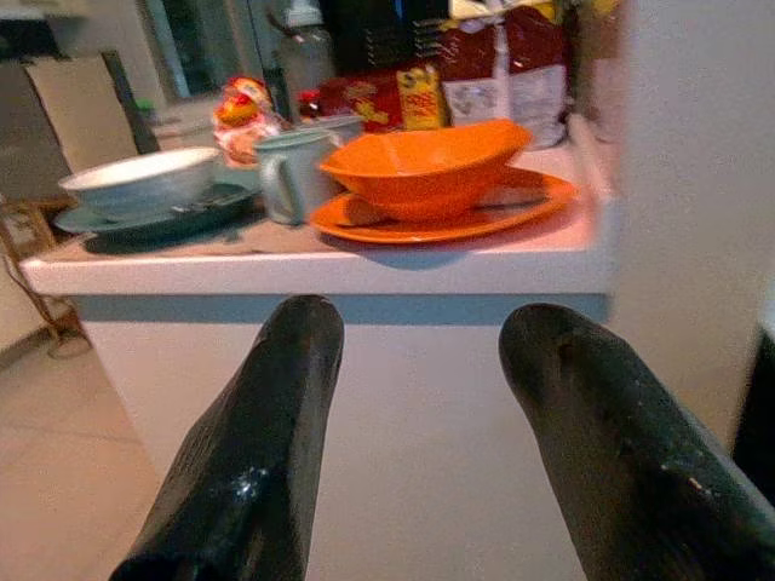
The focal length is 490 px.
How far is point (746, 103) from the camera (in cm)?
25.8
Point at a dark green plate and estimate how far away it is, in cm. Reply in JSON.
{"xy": [159, 218], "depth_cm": 45.9}
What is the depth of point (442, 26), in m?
0.643
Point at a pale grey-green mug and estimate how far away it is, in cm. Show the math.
Pixel: (292, 176)
Edges: (258, 171), (327, 178)
Apparent span = √((327 - 258)² + (178 - 171)²) = 69 px
Actual span ≈ 6.4 cm
Distance from the camera = focal length × actual span / apparent span = 490 × 6.4 / 69 = 45.4 cm
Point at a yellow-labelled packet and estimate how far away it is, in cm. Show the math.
Pixel: (418, 98)
Edges: (400, 101), (439, 95)
Apparent span = √((439 - 400)² + (101 - 95)²) = 39 px
Actual span ≈ 5.3 cm
Distance from the camera = focal length × actual span / apparent span = 490 × 5.3 / 39 = 66.6 cm
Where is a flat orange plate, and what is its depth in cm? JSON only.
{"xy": [442, 218], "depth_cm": 40.1}
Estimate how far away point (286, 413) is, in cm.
6.2
